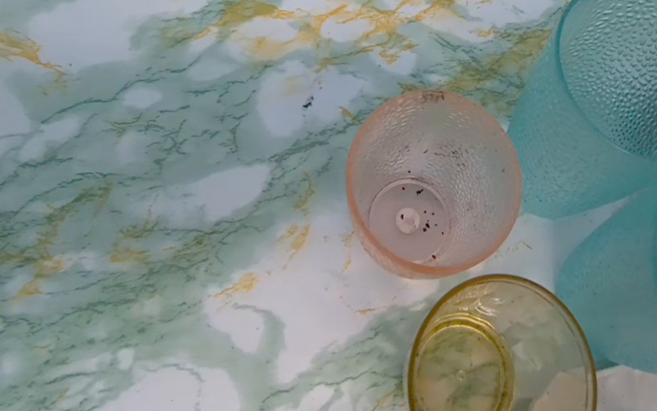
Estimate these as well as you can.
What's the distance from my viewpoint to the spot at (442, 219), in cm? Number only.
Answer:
28.8
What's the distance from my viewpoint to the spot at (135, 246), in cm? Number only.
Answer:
28.8
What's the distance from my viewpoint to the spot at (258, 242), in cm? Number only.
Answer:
28.9
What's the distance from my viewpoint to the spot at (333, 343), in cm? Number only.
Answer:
27.7
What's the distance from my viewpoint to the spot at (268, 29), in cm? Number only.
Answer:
31.9
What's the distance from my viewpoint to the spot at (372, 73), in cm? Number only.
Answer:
31.2
